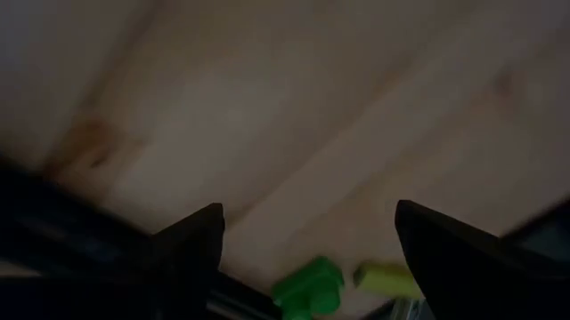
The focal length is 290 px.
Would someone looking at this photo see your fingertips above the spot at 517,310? Yes
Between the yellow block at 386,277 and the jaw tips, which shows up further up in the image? The jaw tips
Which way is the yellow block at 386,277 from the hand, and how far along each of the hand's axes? Right 8.6 centimeters, down 14.4 centimeters, forward 12.7 centimeters
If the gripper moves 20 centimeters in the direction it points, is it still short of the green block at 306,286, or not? No
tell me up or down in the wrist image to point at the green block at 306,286 Down
